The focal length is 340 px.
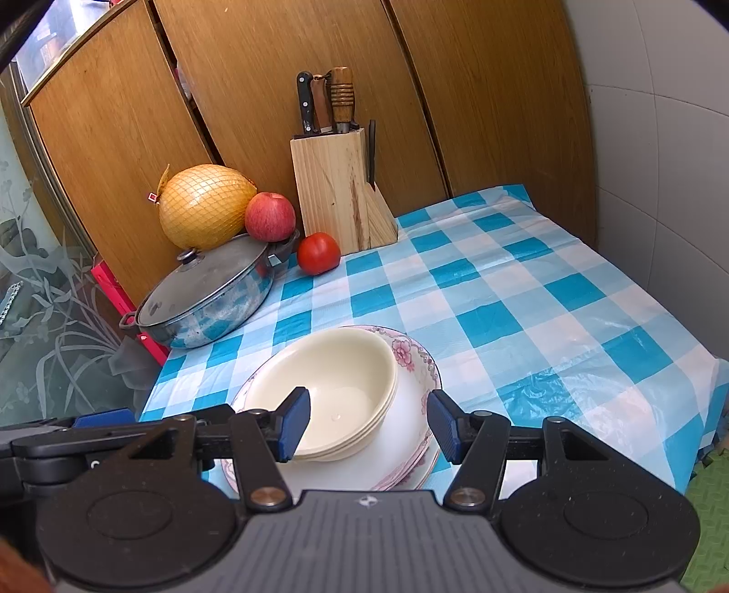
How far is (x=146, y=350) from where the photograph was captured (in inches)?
33.54

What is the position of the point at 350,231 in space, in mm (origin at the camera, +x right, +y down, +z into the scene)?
(-28, -139, 544)

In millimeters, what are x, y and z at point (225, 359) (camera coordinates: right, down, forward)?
(-194, 58, 436)

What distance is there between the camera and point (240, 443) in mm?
75

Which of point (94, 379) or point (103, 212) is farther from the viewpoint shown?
point (94, 379)

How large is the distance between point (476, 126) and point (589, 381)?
498 mm

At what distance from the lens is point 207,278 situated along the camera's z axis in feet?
1.460

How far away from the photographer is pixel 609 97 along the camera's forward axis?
43.1 cm

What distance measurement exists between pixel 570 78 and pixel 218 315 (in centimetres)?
77.5

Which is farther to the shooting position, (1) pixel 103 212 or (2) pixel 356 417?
(1) pixel 103 212

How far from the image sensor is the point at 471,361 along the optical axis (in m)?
0.300

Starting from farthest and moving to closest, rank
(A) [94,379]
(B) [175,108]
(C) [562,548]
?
1. (A) [94,379]
2. (B) [175,108]
3. (C) [562,548]

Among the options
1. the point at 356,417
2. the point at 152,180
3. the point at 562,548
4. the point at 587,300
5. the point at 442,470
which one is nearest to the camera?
the point at 562,548

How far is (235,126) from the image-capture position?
19.27 inches

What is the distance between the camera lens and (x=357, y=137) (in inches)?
17.73

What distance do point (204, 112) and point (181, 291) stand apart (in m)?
0.317

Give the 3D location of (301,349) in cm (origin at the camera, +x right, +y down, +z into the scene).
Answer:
(-5.3, 2.6, 27.3)

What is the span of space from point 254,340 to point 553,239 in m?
0.439

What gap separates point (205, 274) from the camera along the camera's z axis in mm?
457

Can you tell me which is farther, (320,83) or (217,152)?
(217,152)

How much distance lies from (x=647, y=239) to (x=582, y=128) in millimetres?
266

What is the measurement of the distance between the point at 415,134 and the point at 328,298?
0.337 meters

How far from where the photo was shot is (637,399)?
0.202m
